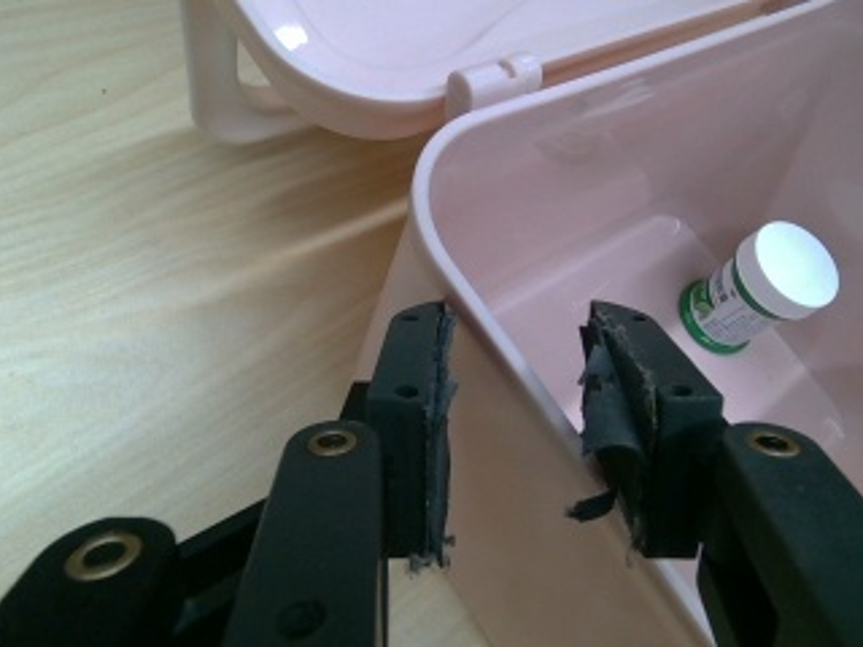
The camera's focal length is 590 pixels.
<question>If the robot was trying to centre the bottle at (772, 284), did its aim overshoot to the right?</question>
<answer>no</answer>
<question>Sweeping sideways from the photo's centre, which direction gets you to the edge without ever passing the bottle at (772, 284), right or left?</question>
<answer>left</answer>
